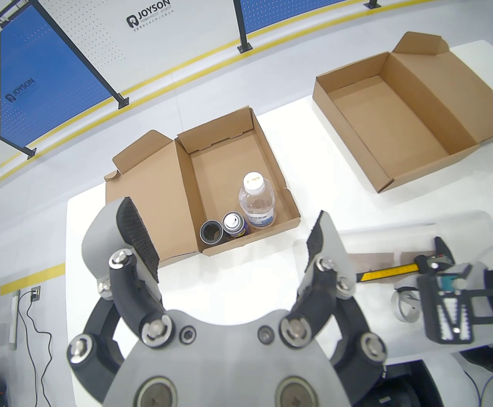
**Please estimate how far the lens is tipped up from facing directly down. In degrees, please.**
about 21°

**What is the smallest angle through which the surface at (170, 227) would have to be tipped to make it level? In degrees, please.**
about 10°

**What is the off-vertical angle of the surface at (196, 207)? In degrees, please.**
about 12°

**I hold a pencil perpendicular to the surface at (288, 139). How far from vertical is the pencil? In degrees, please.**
about 0°

